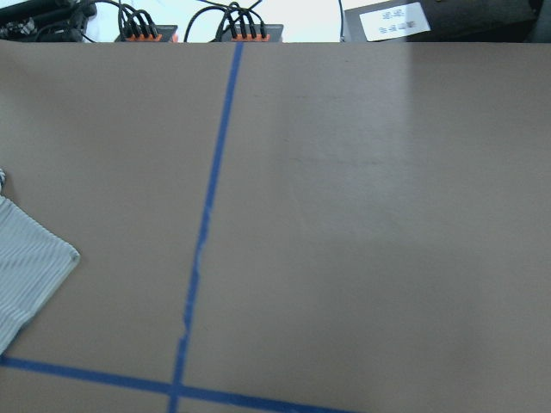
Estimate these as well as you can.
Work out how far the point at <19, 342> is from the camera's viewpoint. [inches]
I'd say 16.1in.
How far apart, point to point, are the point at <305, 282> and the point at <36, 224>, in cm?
Around 31.4cm, point to point.
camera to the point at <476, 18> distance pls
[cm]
The point at <476, 18> sits about 50.8cm away.
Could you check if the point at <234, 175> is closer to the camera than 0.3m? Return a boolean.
false
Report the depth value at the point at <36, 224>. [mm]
455mm.
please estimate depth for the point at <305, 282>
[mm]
Depth: 391mm.
